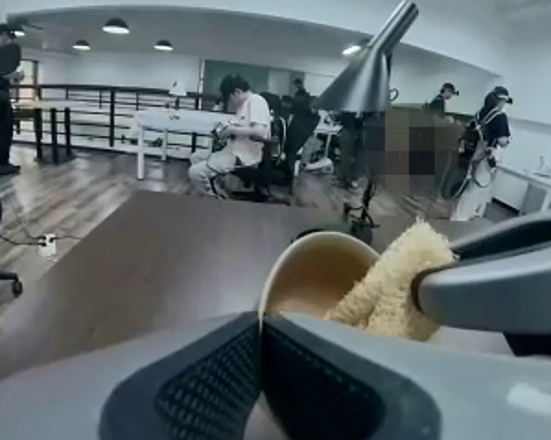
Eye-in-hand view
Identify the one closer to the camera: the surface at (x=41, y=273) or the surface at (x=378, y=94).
Looks like the surface at (x=378, y=94).
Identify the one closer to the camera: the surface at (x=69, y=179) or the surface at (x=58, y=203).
Looks like the surface at (x=58, y=203).
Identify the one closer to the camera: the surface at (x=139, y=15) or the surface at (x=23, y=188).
Looks like the surface at (x=23, y=188).
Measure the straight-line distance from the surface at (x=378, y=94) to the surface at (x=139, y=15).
The distance is about 5.54 m.
